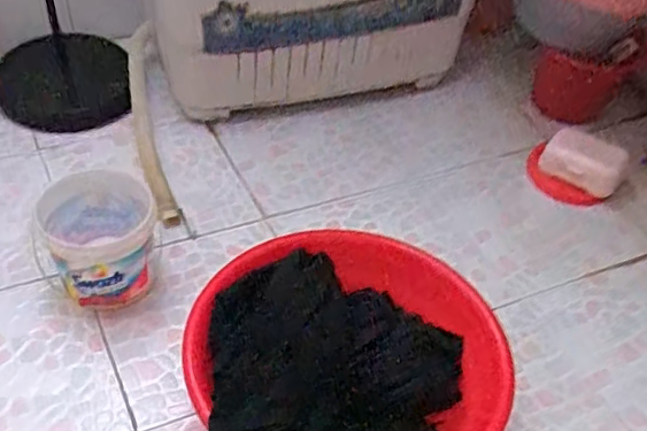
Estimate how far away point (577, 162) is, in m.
1.114
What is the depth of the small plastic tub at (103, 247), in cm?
92.5
